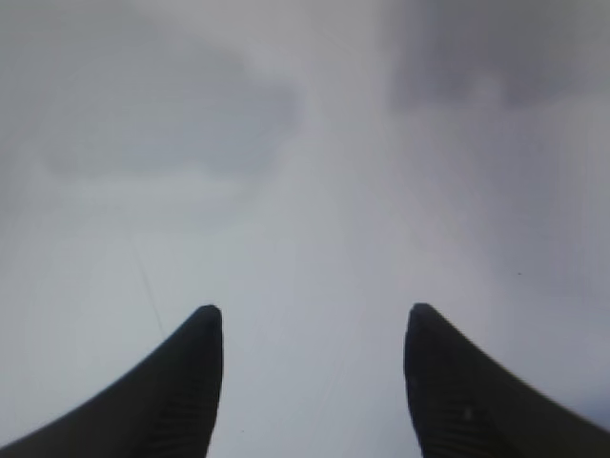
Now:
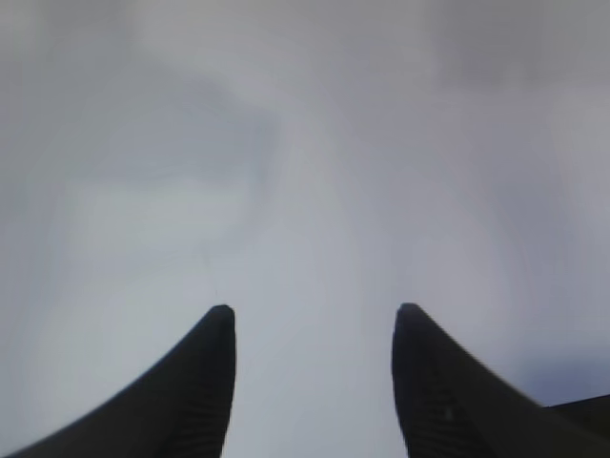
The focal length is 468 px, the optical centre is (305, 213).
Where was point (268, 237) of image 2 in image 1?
[222, 272]
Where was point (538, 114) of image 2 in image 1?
[544, 136]
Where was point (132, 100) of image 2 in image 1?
[50, 103]
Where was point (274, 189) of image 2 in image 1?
[229, 217]
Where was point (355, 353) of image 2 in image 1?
[321, 404]
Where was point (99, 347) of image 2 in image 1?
[20, 396]
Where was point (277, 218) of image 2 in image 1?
[233, 251]
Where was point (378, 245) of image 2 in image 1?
[352, 284]
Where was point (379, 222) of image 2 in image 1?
[354, 258]
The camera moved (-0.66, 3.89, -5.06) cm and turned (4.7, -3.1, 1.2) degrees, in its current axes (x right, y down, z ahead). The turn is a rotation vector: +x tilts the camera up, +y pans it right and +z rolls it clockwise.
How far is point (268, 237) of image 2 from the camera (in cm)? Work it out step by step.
Match in image 1: (222, 272)
Lens distortion: small
Corrected for the turn = (222, 272) rotated by (-4.7, 3.1, -1.2) degrees = (249, 312)
Parallax in y = 312 - 237 = 75 px
Pixels from centre = 312 - 213 = 99 px
Depth = (focal length * move down - pixels from centre * move ahead) / parallax = (468 * 3.89 - 99 * (-5.06)) / 75 = (1820.52 - (-500.94)) / 75 = 2321.46 / 75 = 31.0 cm
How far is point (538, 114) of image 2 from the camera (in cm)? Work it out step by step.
Match in image 1: (544, 136)
Lens distortion: small
Corrected for the turn = (544, 136) rotated by (-4.7, 3.1, -1.2) degrees = (573, 168)
Parallax in y = 168 - 114 = 54 px
Pixels from centre = 168 - 213 = -45 px
Depth = (focal length * move down - pixels from centre * move ahead) / parallax = (468 * 3.89 - (-45) * (-5.06)) / 54 = (1820.52 - 227.7) / 54 = 1592.82 / 54 = 29.5 cm
